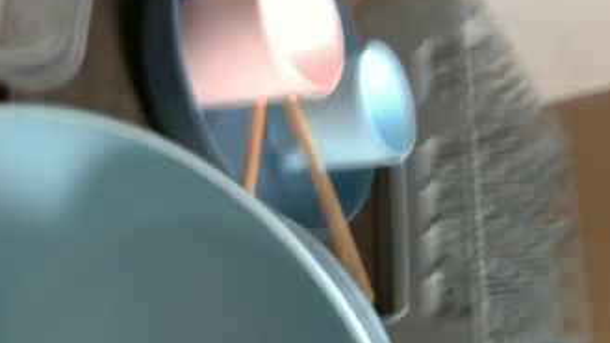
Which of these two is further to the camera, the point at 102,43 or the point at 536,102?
the point at 536,102

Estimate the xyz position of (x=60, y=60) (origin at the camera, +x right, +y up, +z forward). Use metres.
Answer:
(-0.069, 0.031, 0.192)

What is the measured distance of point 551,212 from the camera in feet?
2.766

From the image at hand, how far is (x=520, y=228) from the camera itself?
2.461 feet

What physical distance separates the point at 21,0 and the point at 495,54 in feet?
1.870

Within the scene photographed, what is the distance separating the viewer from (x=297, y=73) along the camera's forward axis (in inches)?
12.43

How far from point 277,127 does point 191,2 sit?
104mm

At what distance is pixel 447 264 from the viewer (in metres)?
0.485

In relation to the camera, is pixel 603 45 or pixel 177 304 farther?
pixel 603 45

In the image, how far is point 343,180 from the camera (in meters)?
0.433

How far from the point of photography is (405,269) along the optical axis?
1.645ft

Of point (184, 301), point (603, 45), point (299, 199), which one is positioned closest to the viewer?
point (184, 301)

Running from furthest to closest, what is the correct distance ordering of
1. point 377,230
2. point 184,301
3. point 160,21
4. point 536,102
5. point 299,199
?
point 536,102 → point 377,230 → point 299,199 → point 160,21 → point 184,301

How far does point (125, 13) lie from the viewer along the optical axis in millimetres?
349

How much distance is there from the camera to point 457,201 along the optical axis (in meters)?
0.499

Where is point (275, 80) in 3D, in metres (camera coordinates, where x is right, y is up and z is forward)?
(-0.014, 0.045, 0.318)

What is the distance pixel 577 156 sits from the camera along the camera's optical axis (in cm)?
106.3

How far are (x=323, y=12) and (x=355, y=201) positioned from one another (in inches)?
5.23

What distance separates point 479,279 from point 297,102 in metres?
0.207

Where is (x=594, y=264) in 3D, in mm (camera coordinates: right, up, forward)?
(513, -162, 998)

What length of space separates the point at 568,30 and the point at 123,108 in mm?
767

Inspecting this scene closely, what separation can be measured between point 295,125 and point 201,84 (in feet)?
0.247
